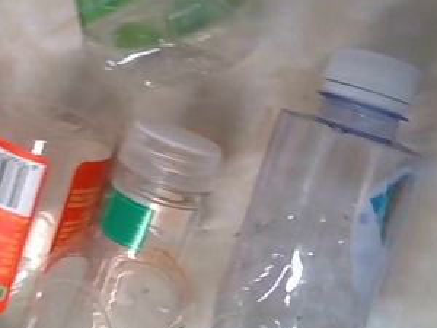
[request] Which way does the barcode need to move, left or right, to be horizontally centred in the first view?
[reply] Right.
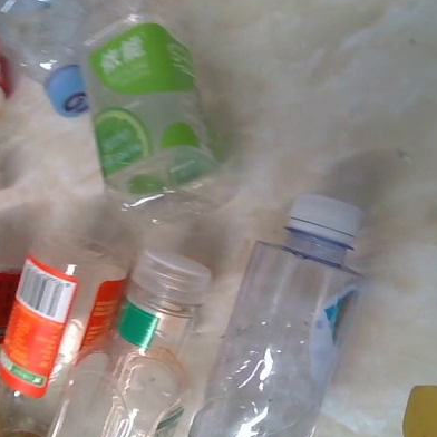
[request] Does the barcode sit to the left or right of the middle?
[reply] Left.
